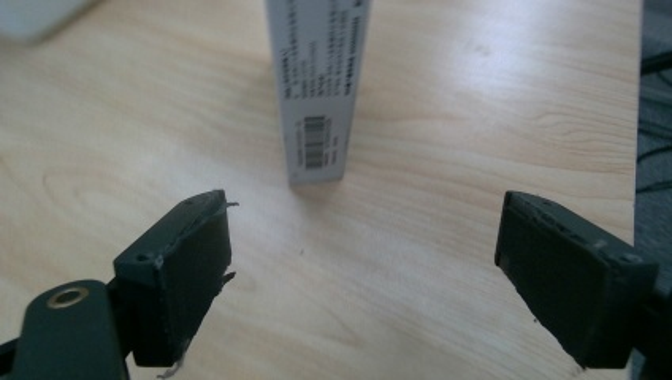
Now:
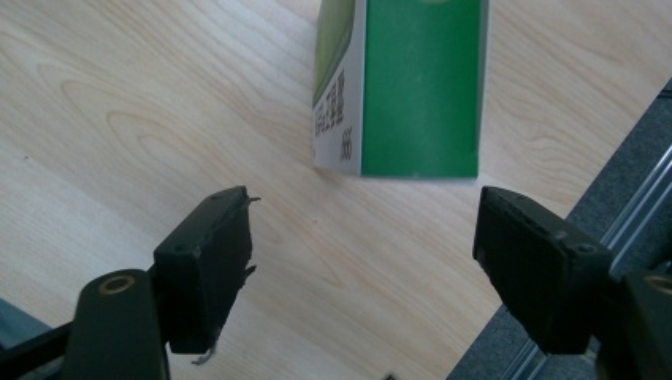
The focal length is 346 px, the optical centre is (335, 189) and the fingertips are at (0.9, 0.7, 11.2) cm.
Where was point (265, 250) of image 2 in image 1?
[234, 305]
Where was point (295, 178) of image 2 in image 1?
[268, 202]
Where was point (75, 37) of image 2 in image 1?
[31, 114]
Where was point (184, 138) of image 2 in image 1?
[131, 182]
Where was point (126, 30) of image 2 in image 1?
[83, 103]
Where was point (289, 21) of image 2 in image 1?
[246, 72]
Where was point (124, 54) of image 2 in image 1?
[76, 120]
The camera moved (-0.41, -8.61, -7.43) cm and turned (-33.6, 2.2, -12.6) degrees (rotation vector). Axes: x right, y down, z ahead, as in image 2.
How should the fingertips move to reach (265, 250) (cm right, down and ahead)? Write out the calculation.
Match in image 1: (234, 305)
Lens distortion: small
With the camera's turn undone = (234, 305) rotated by (33.6, -2.2, 12.6) degrees = (219, 70)
Shift in y = 70 − 250 = -180 px
Pixels from centre = 70 − 189 = -119 px
Depth = (focal length × move down − pixels from centre × move ahead) ÷ shift = (346 × (-8.61) − (-119) × (-7.43)) ÷ (-180) = (-2979.06 − 884.17) ÷ (-180) = -3863.23 ÷ (-180) = 21.5 cm
Right of the camera = (x − centre x) × depth ÷ focal length = (265 − 335) × 21.5 ÷ 346 = -4.3 cm
Down from the camera = (y − centre y) × depth ÷ focal length = (250 − 189) × 21.5 ÷ 346 = 3.8 cm
From the fingertips = (right, down, depth) − fingertips = (-4.3, 3.8, 21.5) − (0.9, 0.7, 11.2) = (-5.2, 3.1, 10.3) cm
Is that point where the fingertips would close? no
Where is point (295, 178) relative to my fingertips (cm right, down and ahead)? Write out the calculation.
Match in image 1: (268, 202)
Lens distortion: small
With the camera's turn undone = (268, 202) rotated by (33.6, -2.2, 12.6) degrees = (264, -43)
Shift in y = -43 − 178 = -221 px
Pixels from centre = -43 − 189 = -232 px
Depth = (focal length × move down − pixels from centre × move ahead) ÷ shift = (346 × (-8.61) − (-232) × (-7.43)) ÷ (-221) = (-2979.06 − 1723.76) ÷ (-221) = -4702.82 ÷ (-221) = 21.3 cm
Right of the camera = (x − centre x) × depth ÷ focal length = (295 − 335) × 21.3 ÷ 346 = -2.5 cm
Down from the camera = (y − centre y) × depth ÷ focal length = (178 − 189) × 21.3 ÷ 346 = -0.7 cm
From the fingertips = (right, down, depth) − fingertips = (-2.5, -0.7, 21.3) − (0.9, 0.7, 11.2) = (-3.4, -1.4, 10.1) cm
Is that point where the fingertips would close? no
